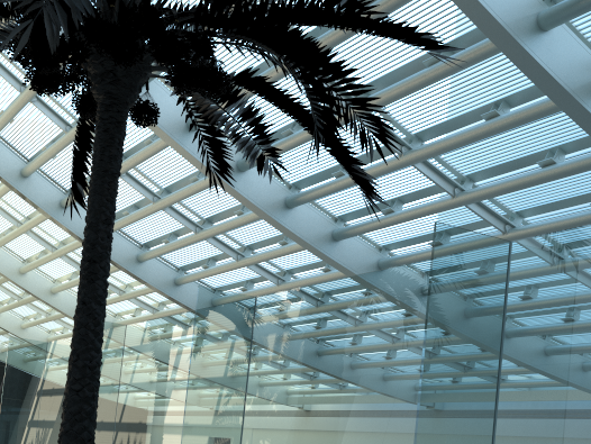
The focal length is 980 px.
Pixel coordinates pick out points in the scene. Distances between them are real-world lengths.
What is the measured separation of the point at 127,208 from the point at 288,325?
12.5 metres

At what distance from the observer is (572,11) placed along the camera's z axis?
949 cm

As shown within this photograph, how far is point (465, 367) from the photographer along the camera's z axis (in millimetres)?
5107

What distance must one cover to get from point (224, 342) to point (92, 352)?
3.38 feet

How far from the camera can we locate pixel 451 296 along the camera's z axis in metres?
5.13

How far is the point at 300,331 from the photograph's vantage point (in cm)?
708

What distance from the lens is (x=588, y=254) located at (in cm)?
490

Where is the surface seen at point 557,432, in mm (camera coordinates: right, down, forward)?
(1282, 1021, 4765)

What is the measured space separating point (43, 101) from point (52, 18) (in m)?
11.0

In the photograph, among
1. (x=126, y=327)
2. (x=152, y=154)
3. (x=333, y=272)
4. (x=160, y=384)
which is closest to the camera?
(x=160, y=384)

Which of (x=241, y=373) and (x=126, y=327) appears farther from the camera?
(x=126, y=327)

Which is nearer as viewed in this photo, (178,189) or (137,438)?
(137,438)

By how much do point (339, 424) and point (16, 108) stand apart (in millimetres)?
12295

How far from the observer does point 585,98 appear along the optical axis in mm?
10024

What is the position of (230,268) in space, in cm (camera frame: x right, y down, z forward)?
(-122, 87, 1858)

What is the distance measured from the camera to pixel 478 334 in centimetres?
518

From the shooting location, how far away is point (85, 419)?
7.36 meters

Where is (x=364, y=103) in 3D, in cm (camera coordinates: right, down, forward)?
(59, -99, 886)

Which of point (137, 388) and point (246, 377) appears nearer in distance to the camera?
point (246, 377)

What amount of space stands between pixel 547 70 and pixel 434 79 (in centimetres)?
161

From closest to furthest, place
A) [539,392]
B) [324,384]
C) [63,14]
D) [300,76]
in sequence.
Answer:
[539,392]
[63,14]
[324,384]
[300,76]

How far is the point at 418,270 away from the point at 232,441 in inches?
91.9

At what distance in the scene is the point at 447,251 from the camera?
516 cm
